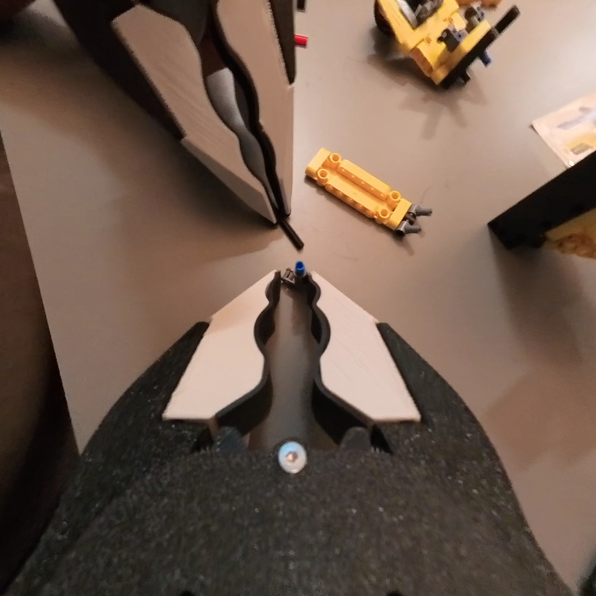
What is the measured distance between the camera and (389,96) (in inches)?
7.81

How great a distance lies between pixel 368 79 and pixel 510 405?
0.255 meters

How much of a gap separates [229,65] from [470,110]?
0.643 feet

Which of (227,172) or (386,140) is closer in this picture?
(227,172)

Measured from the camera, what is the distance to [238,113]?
182 millimetres

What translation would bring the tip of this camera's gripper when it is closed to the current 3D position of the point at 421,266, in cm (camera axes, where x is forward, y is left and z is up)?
(1.5, -8.2, 0.6)

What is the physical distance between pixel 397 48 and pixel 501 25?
71 millimetres

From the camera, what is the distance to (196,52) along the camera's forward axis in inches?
4.18

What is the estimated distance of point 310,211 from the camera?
169 millimetres

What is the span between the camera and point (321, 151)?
6.72 inches

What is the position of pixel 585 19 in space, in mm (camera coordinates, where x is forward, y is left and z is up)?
(242, -278, 270)

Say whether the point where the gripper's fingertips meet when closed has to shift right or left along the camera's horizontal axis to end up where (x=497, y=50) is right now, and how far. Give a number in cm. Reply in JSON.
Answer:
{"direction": "right", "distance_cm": 17.6}

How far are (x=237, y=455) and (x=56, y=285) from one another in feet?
0.522

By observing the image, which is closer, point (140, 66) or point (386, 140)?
point (140, 66)

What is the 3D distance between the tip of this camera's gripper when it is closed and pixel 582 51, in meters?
0.347

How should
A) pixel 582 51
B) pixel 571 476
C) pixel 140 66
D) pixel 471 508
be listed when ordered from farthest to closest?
pixel 582 51 > pixel 571 476 > pixel 140 66 > pixel 471 508

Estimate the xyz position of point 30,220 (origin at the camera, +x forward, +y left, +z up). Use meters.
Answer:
(0.149, 0.160, 0.046)

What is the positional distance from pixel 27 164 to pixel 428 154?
272mm

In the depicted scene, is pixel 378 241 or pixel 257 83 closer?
pixel 257 83

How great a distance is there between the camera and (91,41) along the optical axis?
0.308ft

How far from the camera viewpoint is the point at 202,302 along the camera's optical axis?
148mm

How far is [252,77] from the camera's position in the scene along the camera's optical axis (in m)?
0.117

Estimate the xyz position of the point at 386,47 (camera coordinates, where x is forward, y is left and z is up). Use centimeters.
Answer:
(21.0, -7.5, 21.1)

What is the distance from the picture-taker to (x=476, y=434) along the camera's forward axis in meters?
0.060

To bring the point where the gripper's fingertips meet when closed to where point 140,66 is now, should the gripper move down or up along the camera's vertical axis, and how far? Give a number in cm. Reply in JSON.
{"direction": "up", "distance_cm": 8.0}

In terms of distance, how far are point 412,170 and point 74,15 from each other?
7.48 inches

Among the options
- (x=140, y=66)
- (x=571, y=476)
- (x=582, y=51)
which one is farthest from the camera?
(x=582, y=51)
